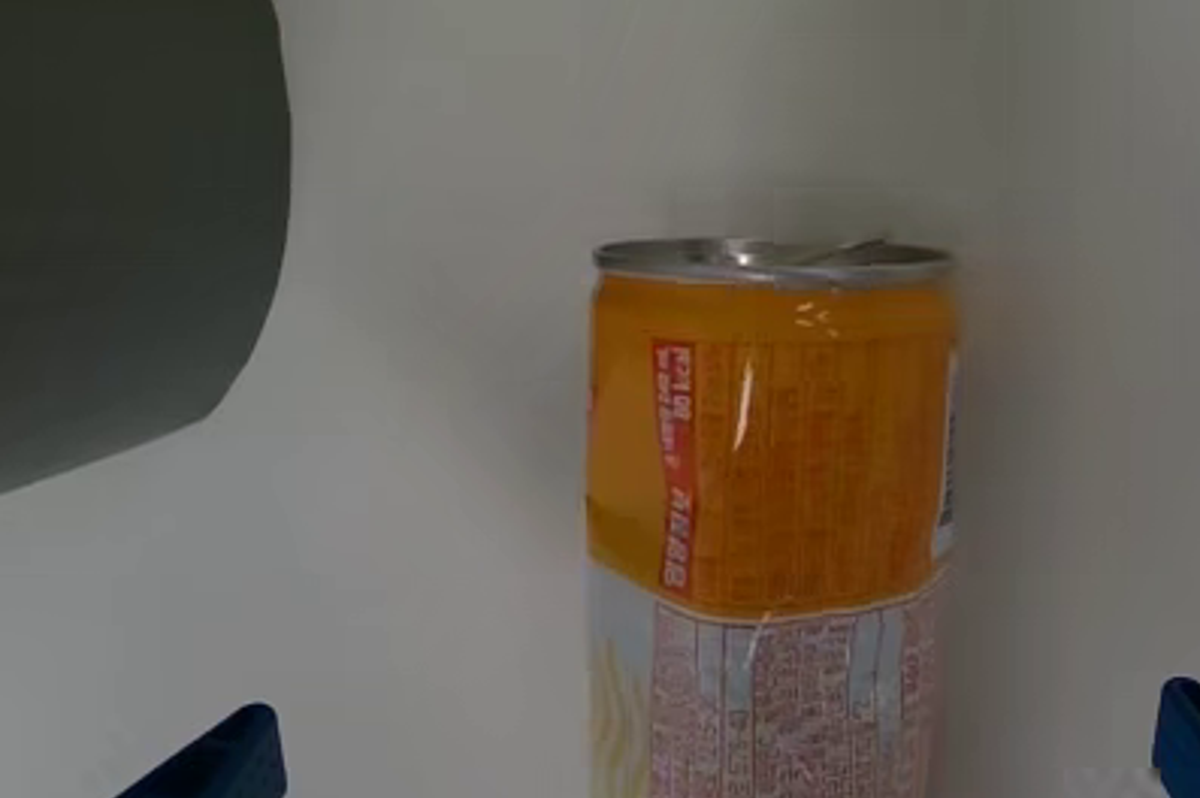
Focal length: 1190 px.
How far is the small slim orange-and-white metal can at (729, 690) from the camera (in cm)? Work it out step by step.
True size ~ 5.0 cm
Edge pixels: (590, 686), (934, 697)
Size in pixels = sqrt((934 - 590)**2 + (697 - 686)**2) = 344 px
Depth = focal length * true size / size in pixels = 1190 * 5.0 / 344 = 17.3 cm
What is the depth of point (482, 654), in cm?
25.2
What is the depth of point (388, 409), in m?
0.254
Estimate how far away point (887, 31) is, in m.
0.185
